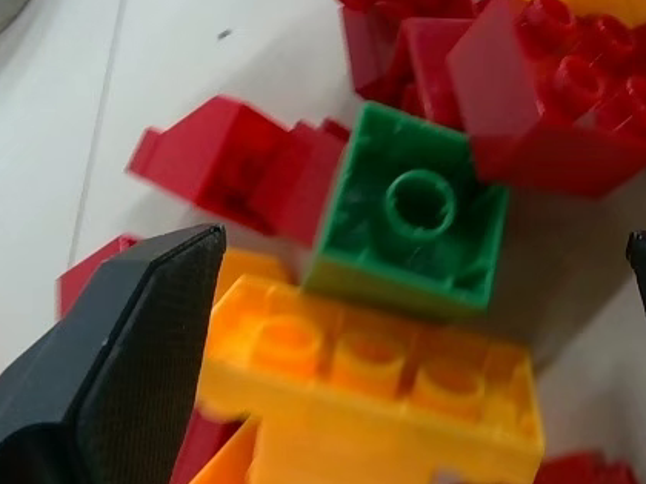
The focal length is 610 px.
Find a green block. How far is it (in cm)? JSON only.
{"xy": [411, 234], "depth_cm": 10.2}
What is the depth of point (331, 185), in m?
0.130
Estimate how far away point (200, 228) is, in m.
0.096
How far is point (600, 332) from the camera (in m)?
0.118
